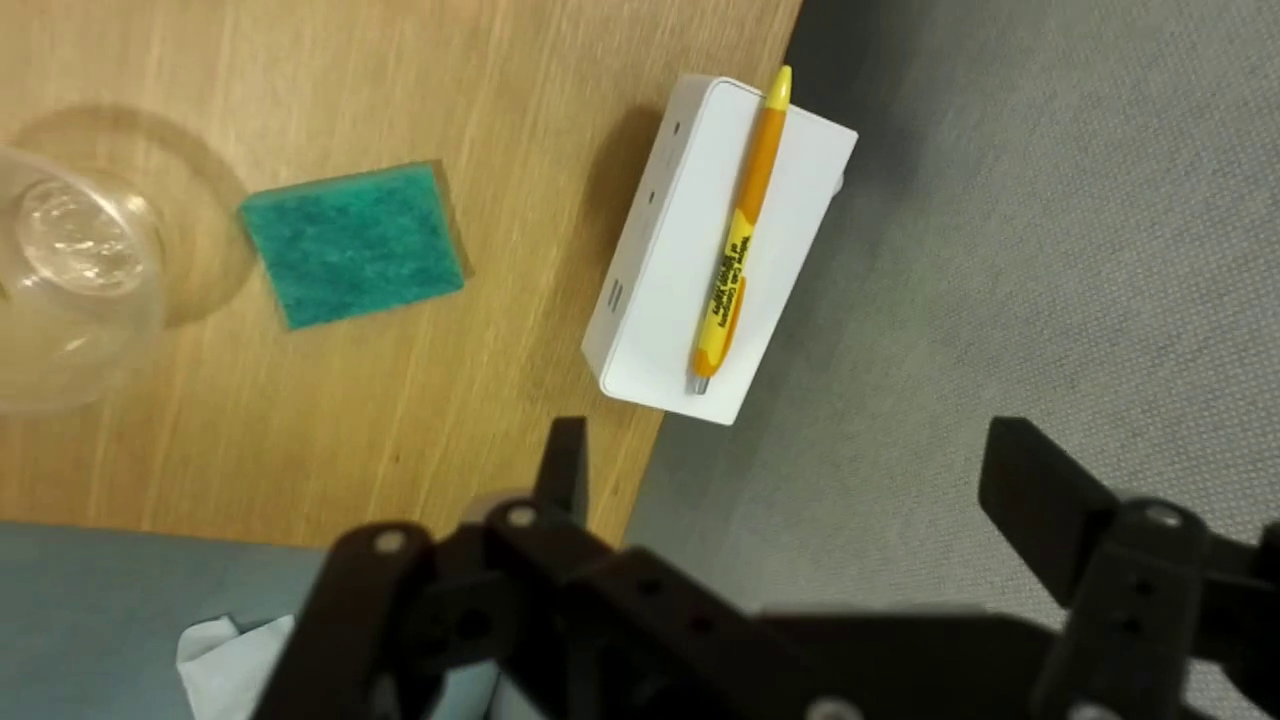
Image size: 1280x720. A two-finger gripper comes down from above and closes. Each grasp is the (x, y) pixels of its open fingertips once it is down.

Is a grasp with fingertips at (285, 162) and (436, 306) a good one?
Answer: Yes

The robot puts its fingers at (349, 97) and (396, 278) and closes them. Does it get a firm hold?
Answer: No

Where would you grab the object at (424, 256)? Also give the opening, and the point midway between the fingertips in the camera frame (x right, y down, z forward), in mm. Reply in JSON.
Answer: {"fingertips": [[331, 151], [388, 322]], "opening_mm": 82, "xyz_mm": [-132, -56, 339]}

